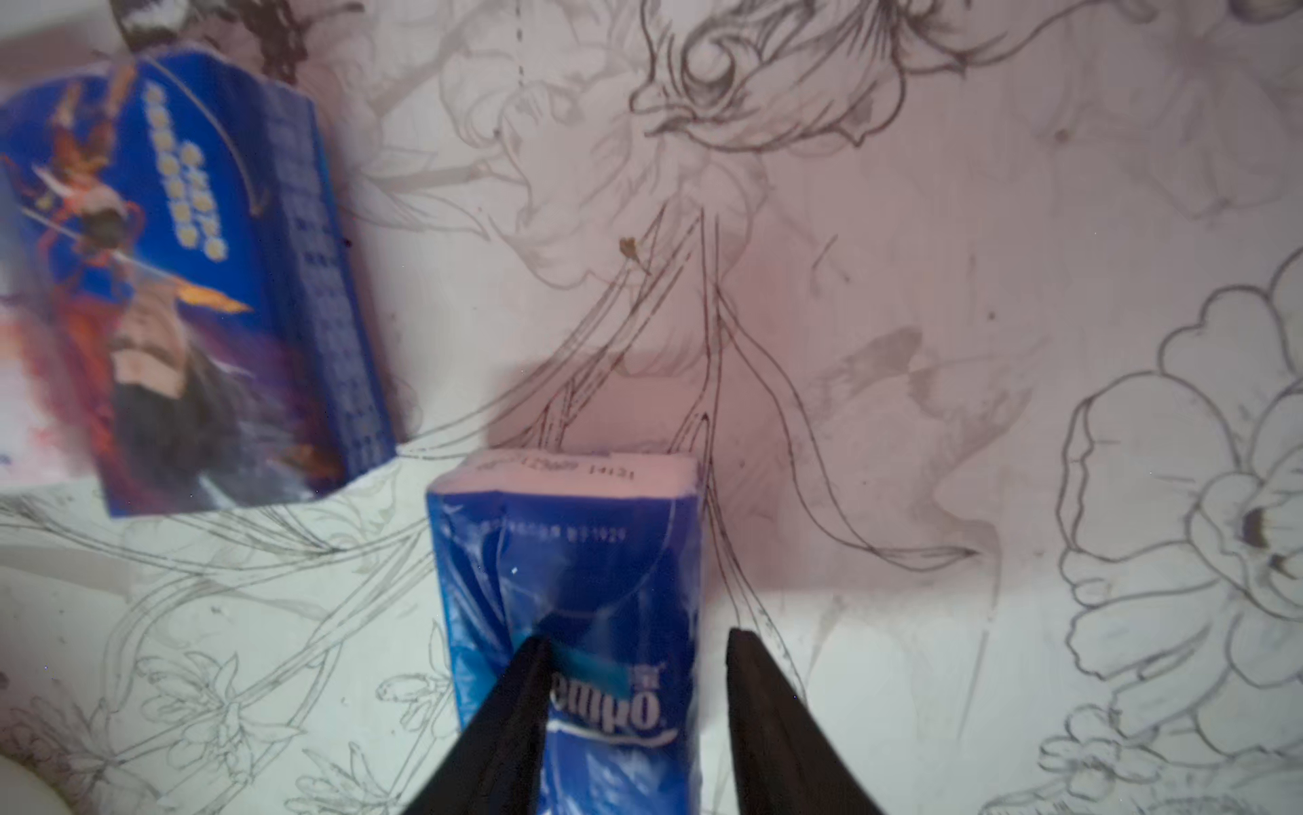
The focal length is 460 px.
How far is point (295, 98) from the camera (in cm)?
8.9
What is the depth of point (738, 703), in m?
0.086
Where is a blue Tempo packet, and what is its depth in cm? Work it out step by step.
Position in the image: (563, 566)
Edge pixels: (446, 632), (697, 632)
Size in pixels = 697 − 446 = 251 px
True size ≈ 4.7 cm
Depth = focal length × true size / size in pixels = 460 × 4.7 / 251 = 8.6 cm
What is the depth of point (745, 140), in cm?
9.2
